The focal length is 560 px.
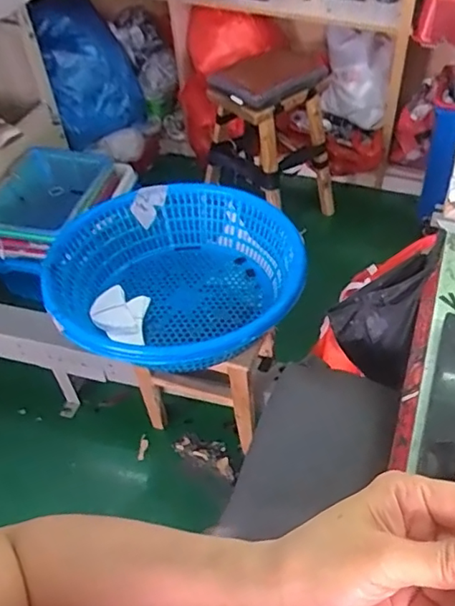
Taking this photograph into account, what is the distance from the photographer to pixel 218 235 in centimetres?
146.1

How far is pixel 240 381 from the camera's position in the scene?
4.179 feet

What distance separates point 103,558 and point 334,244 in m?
2.192

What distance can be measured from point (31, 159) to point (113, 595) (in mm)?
1881

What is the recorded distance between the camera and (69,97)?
2285 millimetres

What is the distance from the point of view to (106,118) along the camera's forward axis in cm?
241.0

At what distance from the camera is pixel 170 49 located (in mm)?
2464

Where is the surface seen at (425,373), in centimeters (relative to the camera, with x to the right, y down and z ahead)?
(29.6, 10.8, 78.5)

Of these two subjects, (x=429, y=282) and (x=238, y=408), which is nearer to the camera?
(x=429, y=282)

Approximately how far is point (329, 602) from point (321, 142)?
2077 mm

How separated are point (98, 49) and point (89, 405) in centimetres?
132.7

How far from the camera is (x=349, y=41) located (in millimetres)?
2211

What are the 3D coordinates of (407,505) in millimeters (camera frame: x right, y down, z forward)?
(83, 94, 235)

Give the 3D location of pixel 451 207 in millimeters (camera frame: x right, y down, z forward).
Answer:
(414, -164, 1016)

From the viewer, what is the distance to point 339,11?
86.71 inches

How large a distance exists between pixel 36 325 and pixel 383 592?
148.0 cm

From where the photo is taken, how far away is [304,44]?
223.1cm

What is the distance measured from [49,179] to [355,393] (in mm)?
1461

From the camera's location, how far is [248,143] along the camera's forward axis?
2.190 metres
